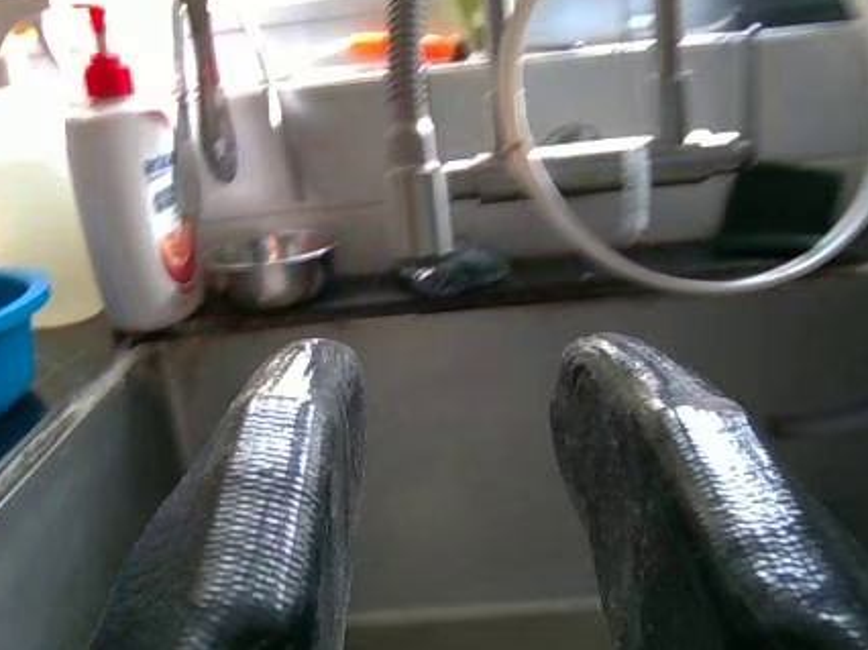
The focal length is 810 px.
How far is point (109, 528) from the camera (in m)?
0.408
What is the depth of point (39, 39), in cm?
48.7
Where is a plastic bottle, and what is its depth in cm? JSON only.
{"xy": [139, 223], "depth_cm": 47.4}
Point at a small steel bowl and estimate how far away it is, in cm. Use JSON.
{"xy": [274, 272], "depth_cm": 49.7}
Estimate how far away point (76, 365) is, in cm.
45.1
